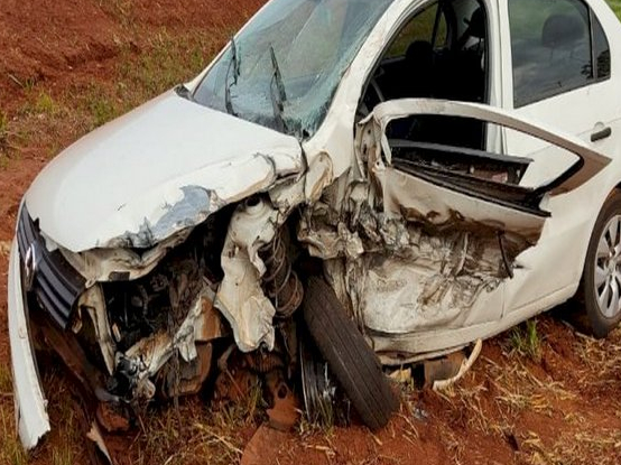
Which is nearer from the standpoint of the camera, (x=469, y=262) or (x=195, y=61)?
(x=469, y=262)

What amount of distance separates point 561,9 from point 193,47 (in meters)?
7.11

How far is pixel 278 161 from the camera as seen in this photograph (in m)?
2.95

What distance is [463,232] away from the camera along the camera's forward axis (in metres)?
3.33

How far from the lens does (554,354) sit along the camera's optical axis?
4152mm

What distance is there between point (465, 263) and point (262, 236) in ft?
3.08

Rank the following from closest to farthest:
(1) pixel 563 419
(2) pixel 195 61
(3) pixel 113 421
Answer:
(3) pixel 113 421 < (1) pixel 563 419 < (2) pixel 195 61

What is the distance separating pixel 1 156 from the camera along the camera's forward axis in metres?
6.66

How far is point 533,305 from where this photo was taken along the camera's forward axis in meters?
3.83

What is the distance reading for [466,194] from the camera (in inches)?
126

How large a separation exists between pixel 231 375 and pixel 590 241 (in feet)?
6.21

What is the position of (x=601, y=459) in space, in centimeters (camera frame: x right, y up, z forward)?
(121, -95, 341)

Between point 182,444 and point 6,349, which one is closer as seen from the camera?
point 182,444

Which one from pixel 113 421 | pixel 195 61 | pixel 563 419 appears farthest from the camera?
pixel 195 61

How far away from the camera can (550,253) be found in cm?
376

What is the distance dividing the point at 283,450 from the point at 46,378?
112 centimetres

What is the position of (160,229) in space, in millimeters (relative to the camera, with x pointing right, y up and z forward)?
(-495, 11, 2772)

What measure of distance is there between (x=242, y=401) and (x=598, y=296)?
197 centimetres

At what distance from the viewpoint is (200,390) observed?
3359 mm

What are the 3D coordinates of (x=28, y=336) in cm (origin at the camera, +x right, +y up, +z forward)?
(-110, -41, 328)

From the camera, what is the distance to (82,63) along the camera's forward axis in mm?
8542

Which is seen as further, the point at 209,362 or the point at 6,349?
the point at 6,349

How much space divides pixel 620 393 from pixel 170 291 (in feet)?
7.24
